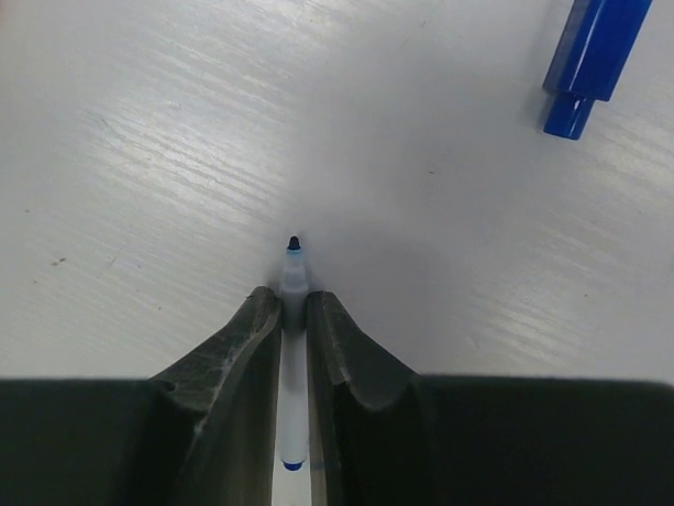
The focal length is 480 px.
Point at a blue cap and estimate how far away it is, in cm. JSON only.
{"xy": [594, 61], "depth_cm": 11.0}
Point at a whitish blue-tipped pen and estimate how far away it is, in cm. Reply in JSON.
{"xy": [291, 274], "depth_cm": 14.5}
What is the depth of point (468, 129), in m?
0.127
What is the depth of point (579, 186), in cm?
12.9
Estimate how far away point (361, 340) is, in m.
0.098
